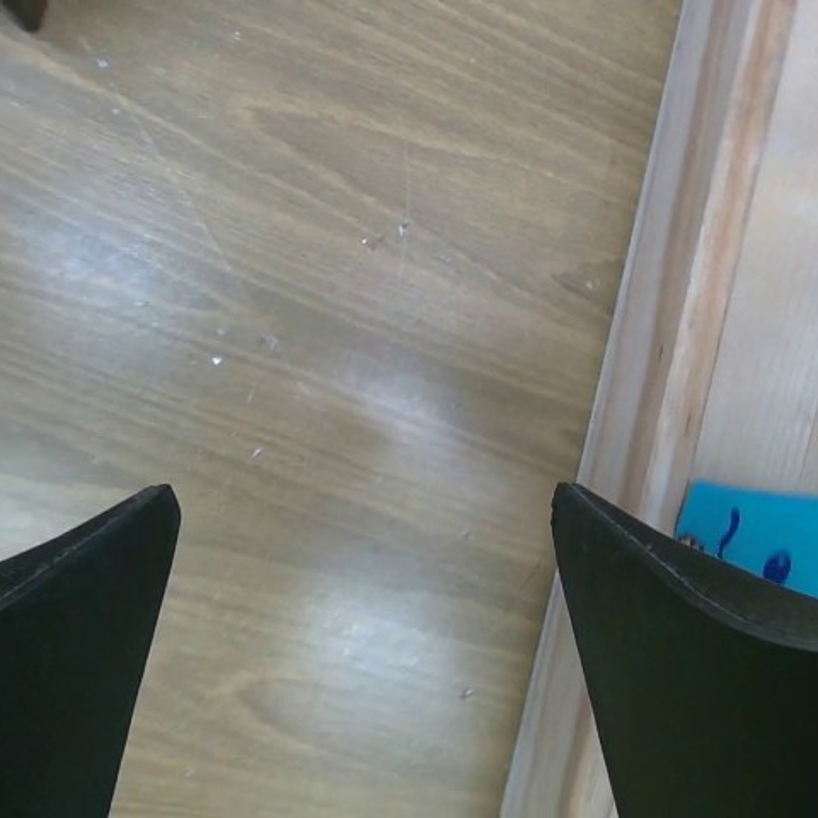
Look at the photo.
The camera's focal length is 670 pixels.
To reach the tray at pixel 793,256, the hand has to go right.
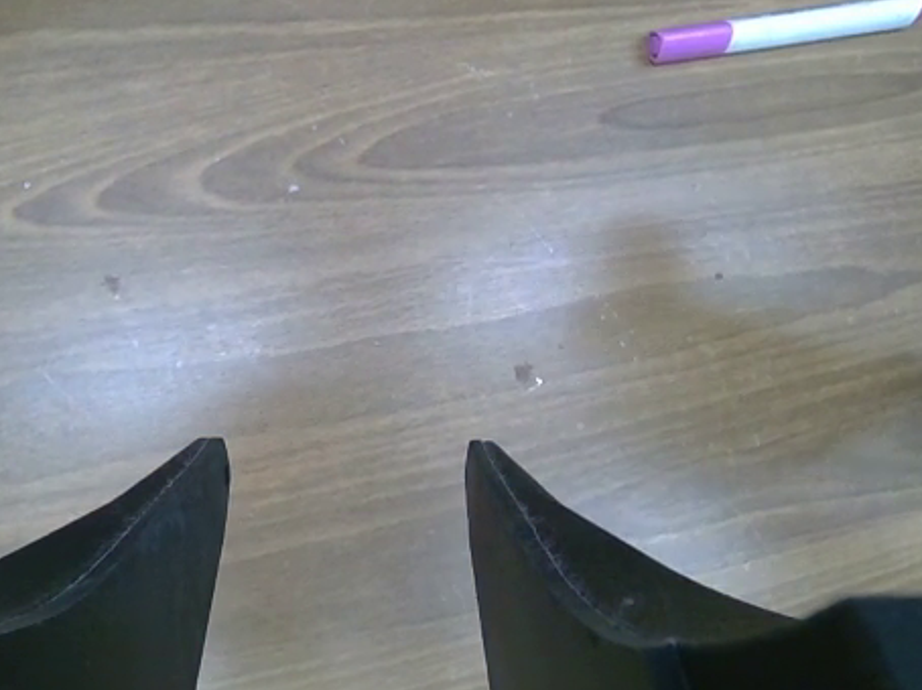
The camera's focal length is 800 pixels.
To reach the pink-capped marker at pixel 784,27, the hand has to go right.
